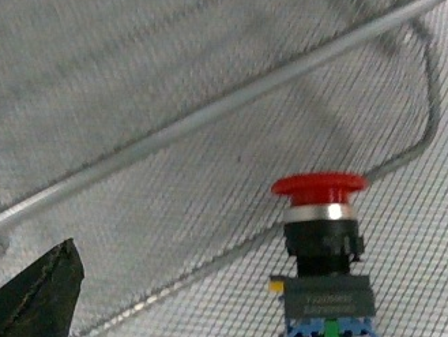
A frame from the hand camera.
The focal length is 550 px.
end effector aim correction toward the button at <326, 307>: 21 millimetres to the right; 82 millimetres down
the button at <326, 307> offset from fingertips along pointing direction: 61 millimetres
